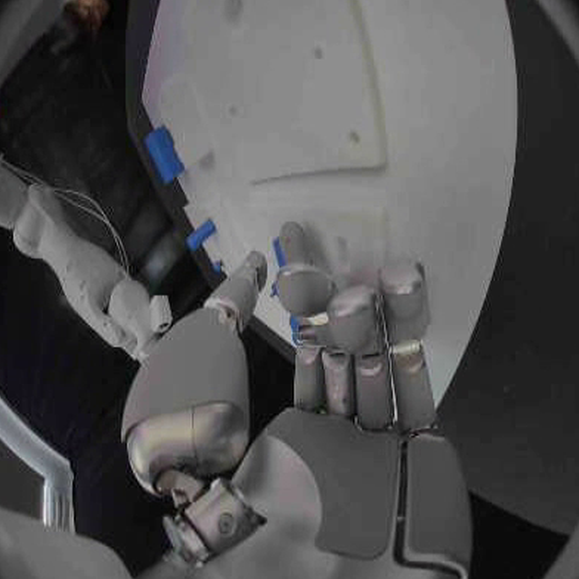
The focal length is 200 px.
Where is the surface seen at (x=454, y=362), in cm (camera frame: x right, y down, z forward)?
(10.9, 3.8, 10.2)

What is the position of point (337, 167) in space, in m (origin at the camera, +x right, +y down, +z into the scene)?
(0.022, -0.046, 0.086)

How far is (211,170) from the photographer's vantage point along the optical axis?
19.0 centimetres

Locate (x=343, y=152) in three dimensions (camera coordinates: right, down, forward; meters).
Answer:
(0.024, -0.049, 0.080)

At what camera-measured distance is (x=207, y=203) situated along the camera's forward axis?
0.233m

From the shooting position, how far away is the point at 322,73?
63 millimetres

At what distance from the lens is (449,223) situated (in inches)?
2.68

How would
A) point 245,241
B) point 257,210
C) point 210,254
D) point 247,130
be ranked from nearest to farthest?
1. point 247,130
2. point 257,210
3. point 245,241
4. point 210,254

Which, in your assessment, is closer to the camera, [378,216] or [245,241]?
[378,216]

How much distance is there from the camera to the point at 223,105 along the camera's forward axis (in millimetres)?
115

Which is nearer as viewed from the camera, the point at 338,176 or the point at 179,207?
the point at 338,176

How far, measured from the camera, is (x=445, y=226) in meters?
0.070

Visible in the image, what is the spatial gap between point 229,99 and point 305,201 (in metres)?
0.076

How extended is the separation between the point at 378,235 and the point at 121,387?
1720 millimetres

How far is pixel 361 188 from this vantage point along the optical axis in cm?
9.2

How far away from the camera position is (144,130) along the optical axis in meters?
0.327

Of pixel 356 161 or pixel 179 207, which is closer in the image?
pixel 356 161

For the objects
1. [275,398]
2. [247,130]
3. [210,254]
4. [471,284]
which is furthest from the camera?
[275,398]

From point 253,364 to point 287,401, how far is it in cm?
21.5

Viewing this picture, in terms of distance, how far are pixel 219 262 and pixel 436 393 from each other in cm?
30.8

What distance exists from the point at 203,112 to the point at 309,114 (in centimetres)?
11.5

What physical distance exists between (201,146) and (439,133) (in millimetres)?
183

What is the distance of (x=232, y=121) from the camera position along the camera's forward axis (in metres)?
0.118
